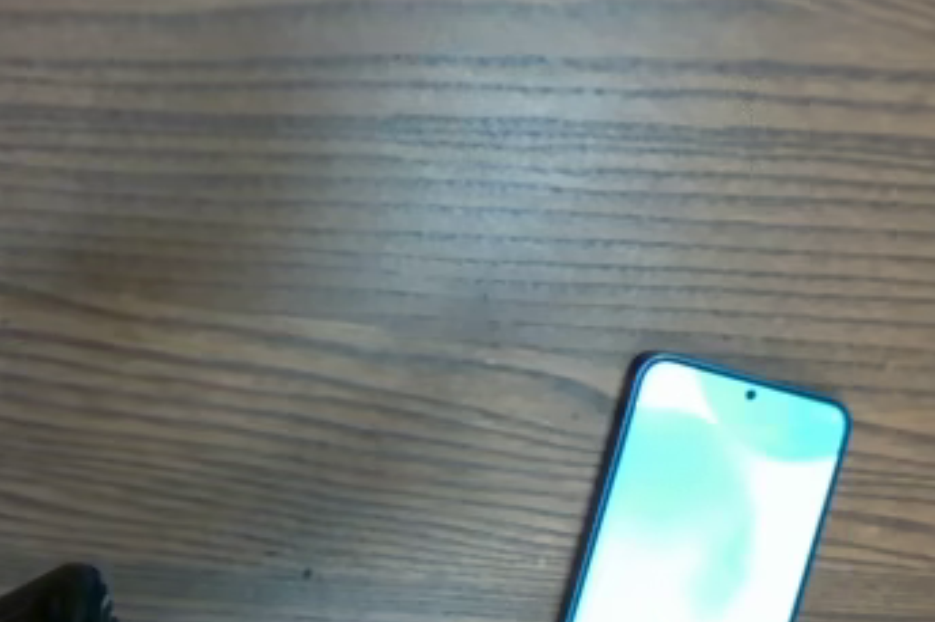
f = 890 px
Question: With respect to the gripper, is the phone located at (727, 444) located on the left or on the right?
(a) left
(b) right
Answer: b

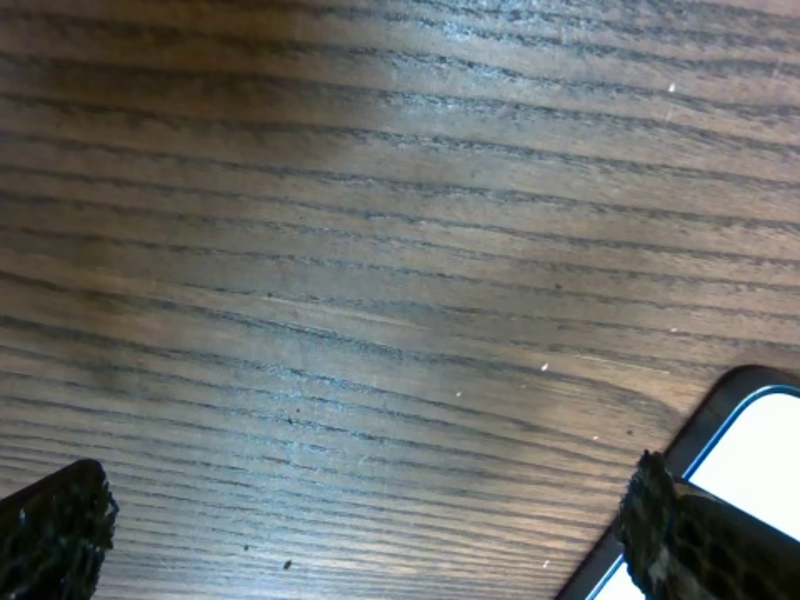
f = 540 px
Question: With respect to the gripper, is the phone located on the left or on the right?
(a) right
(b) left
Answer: a

